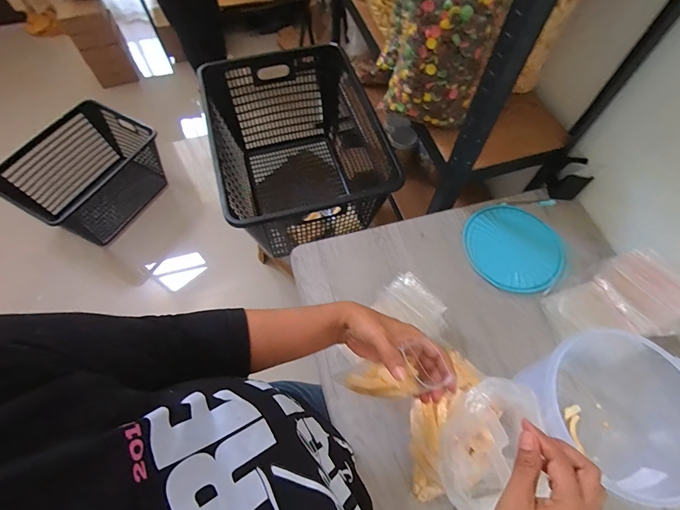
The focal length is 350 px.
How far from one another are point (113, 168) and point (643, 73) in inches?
77.23

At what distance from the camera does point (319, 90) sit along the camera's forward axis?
1177 mm

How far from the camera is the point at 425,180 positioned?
1.195m

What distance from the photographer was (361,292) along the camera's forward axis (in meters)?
0.725

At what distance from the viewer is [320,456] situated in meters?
0.298

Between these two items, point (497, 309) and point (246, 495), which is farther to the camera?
point (497, 309)

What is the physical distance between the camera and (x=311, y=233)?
913 millimetres

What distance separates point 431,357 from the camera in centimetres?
41.6

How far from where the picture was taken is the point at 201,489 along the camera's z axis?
210mm

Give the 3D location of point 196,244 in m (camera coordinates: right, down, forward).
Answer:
(-0.825, -0.058, 2.020)

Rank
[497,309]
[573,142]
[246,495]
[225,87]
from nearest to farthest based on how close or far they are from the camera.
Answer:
[246,495] < [497,309] < [573,142] < [225,87]

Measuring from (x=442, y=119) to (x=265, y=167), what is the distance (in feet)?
2.355

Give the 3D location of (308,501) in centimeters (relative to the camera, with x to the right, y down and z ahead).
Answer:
(-2.3, 17.5, 24.9)

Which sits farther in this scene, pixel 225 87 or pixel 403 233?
pixel 225 87

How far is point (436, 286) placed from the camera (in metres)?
0.738

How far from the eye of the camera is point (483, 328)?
690mm

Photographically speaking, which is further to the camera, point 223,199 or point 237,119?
point 237,119

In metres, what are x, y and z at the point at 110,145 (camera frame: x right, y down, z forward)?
(-1.076, -0.514, 1.650)

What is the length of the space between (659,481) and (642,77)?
0.685 m

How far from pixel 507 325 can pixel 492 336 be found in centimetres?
3.8

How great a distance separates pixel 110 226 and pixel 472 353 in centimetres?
160.0

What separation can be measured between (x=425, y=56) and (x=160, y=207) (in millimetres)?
1562

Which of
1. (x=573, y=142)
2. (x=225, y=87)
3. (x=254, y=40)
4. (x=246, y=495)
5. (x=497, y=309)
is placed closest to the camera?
(x=246, y=495)
